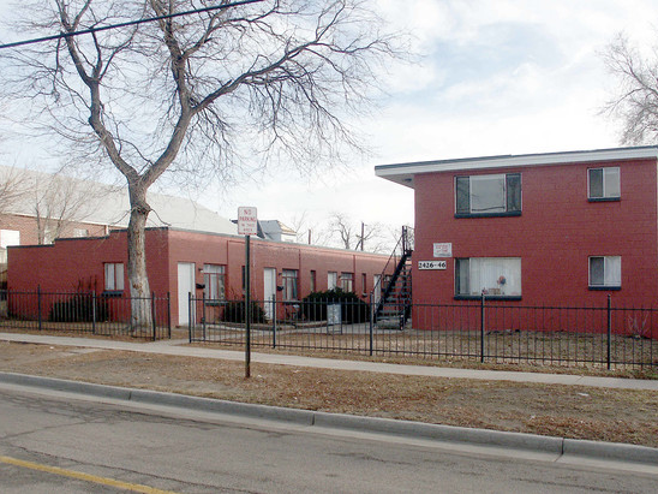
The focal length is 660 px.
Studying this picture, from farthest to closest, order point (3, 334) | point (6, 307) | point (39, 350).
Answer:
point (6, 307) > point (3, 334) > point (39, 350)

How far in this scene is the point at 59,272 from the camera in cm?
2734

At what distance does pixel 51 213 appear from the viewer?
44.1 metres

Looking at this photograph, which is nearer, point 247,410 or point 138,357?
point 247,410

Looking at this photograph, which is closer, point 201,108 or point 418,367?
point 418,367

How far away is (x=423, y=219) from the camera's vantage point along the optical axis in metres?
23.0

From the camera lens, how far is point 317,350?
52.4ft

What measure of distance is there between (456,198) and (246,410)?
1446cm

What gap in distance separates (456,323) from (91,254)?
1457cm

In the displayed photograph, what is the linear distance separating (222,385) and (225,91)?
1203 cm

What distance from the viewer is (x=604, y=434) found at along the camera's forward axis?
7858 mm

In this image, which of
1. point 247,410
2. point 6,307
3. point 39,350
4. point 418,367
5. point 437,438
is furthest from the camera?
point 6,307

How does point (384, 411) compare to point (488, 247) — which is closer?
point (384, 411)

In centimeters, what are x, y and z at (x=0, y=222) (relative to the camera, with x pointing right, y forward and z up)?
(-1849, 3764, 135)

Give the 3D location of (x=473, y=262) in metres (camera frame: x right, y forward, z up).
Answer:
(4.97, 22.43, -0.54)

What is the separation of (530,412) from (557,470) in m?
2.15

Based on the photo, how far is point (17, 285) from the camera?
2879 cm

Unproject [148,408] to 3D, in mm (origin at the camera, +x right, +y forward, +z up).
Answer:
(-2820, 10361, -2514)

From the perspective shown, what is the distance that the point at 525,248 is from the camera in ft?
70.9

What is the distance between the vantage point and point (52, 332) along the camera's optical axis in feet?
66.8

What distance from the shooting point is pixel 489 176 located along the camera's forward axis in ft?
72.5

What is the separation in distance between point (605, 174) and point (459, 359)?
33.7 feet

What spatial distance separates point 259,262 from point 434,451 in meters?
23.0
